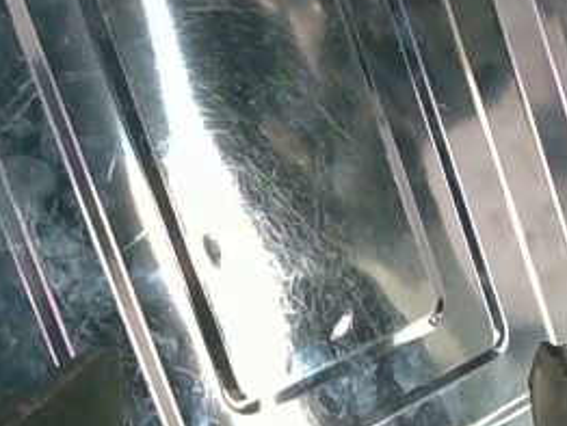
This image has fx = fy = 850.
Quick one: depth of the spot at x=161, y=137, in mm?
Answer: 261 millimetres
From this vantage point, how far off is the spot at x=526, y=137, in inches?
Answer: 12.9 inches
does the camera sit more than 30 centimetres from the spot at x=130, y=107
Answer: no
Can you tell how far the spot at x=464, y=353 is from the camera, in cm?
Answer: 30.4 centimetres
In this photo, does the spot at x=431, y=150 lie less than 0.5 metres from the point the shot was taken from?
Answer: yes
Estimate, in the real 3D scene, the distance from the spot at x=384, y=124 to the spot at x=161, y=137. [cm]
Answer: 8.2 centimetres
